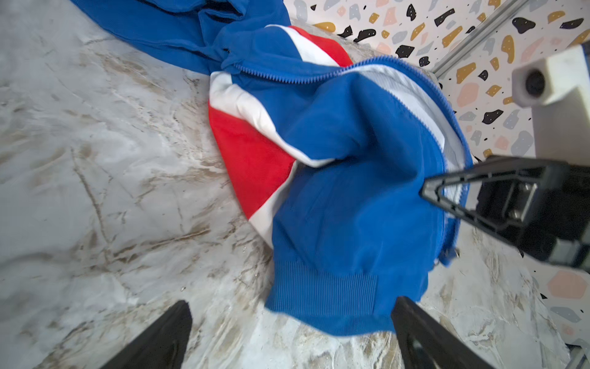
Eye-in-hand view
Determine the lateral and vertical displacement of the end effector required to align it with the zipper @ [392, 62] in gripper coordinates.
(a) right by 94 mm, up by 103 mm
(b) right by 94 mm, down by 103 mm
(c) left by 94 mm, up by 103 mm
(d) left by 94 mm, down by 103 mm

a

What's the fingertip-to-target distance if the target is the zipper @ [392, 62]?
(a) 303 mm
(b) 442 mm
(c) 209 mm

c

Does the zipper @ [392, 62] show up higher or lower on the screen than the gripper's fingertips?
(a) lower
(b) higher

b

